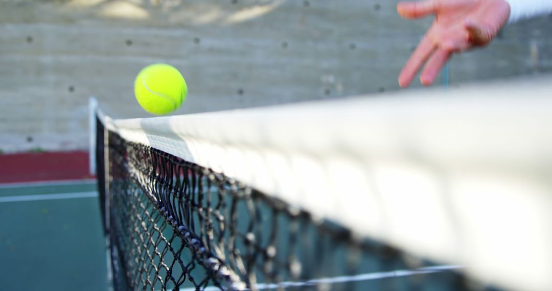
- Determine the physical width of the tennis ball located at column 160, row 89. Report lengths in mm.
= 67
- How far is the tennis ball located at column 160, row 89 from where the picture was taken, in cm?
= 100.2
